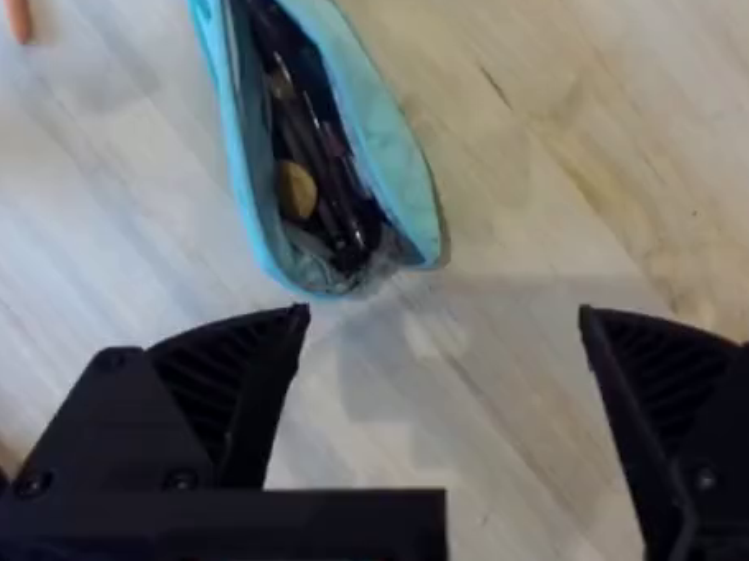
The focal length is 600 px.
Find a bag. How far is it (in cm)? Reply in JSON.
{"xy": [316, 143], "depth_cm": 35.4}
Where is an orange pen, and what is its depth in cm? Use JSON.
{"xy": [17, 9], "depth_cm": 38.3}
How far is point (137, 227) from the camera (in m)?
0.389
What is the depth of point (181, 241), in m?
0.390
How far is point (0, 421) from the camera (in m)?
0.390
